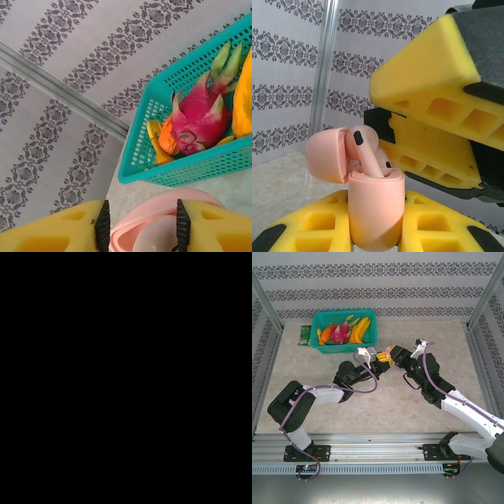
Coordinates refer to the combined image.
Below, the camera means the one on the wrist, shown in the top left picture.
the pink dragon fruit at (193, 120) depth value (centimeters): 50.9
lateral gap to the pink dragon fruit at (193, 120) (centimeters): right 8.5
